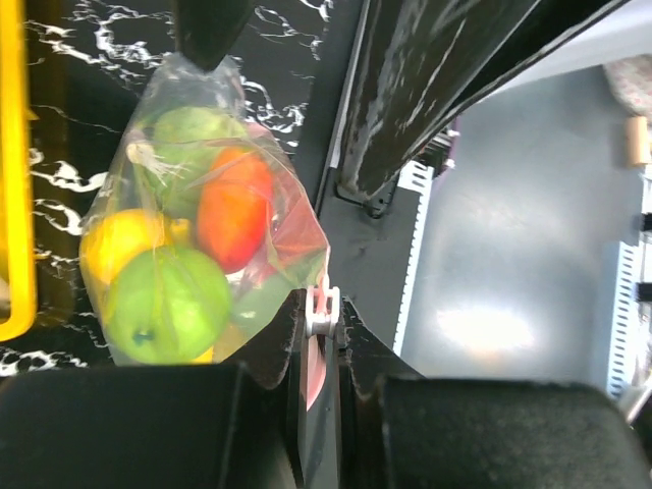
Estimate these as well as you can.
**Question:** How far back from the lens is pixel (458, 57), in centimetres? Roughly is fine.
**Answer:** 7 centimetres

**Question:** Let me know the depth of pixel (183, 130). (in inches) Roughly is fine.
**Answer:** 12 inches

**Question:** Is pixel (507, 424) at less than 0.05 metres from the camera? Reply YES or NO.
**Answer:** YES

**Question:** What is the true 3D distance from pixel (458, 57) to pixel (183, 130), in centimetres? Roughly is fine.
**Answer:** 28 centimetres

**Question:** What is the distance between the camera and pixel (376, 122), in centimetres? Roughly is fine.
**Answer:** 8 centimetres

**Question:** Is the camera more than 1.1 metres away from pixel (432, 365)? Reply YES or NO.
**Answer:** NO

